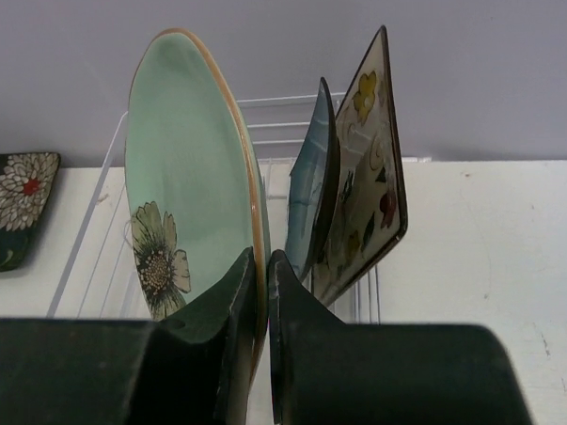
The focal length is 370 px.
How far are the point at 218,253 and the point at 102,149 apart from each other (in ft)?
1.414

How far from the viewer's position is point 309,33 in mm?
365

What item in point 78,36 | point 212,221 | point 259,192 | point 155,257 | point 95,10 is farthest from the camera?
point 78,36

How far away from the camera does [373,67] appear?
33.9 centimetres

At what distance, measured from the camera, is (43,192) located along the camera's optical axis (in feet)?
1.738

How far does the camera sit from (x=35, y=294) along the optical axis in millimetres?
472

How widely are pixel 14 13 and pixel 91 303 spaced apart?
0.325m

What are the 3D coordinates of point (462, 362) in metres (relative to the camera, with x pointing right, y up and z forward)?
(0.016, -0.014, 0.033)

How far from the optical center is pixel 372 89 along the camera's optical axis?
34.2 cm

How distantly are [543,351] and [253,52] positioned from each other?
42.6 centimetres

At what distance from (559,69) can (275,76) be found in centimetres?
28.9

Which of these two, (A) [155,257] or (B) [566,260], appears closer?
(A) [155,257]

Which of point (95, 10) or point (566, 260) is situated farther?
point (566, 260)

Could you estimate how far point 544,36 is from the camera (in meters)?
0.345

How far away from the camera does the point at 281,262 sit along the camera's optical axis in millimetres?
126

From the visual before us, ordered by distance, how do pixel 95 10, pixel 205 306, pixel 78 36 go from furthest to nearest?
1. pixel 78 36
2. pixel 95 10
3. pixel 205 306

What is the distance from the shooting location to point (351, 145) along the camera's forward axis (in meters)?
0.384

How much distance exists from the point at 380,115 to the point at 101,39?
0.297 meters

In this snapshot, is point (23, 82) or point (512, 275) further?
point (23, 82)

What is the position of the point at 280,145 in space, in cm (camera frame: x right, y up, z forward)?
(-0.4, 9.1, 50.3)

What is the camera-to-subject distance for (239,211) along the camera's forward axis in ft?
0.603

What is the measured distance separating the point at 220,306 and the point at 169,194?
16.3 centimetres

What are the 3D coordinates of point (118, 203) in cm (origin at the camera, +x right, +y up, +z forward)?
(-23.6, 1.3, 52.3)
